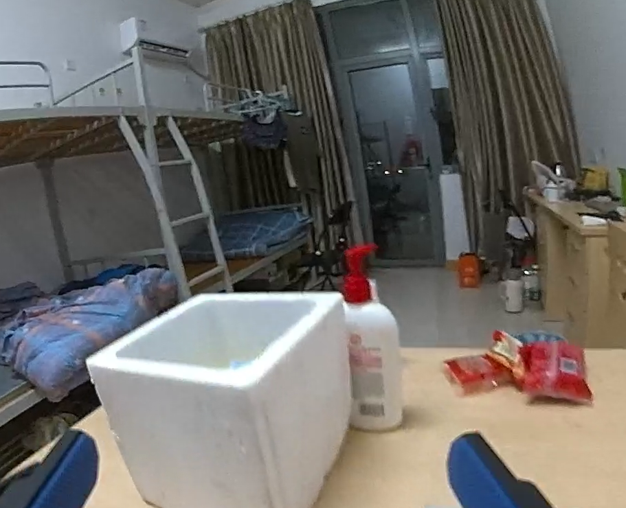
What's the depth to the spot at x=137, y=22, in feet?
roughly 9.7 ft
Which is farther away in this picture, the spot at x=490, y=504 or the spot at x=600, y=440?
the spot at x=600, y=440
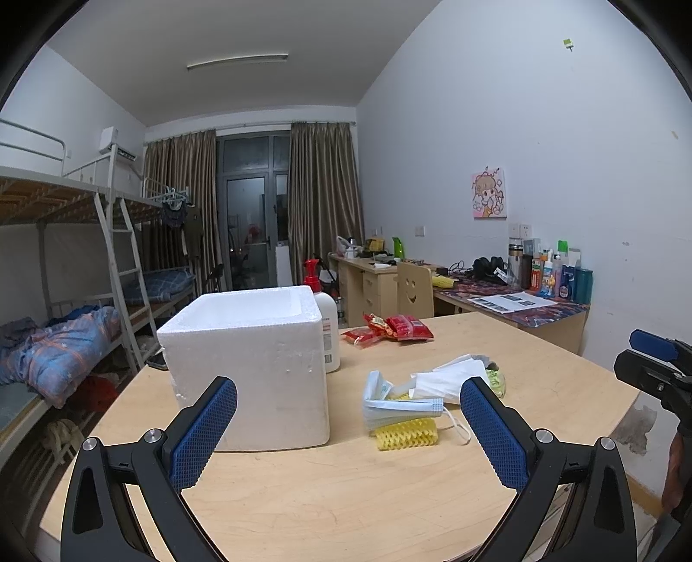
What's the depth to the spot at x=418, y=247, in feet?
roughly 7.7 ft
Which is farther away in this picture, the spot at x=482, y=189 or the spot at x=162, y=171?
the spot at x=162, y=171
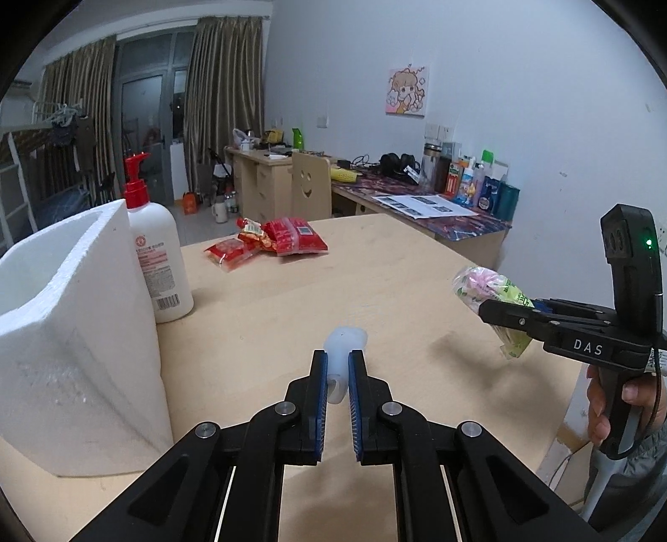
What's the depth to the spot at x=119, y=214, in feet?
roughly 0.5 ft
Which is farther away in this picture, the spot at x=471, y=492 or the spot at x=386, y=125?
the spot at x=386, y=125
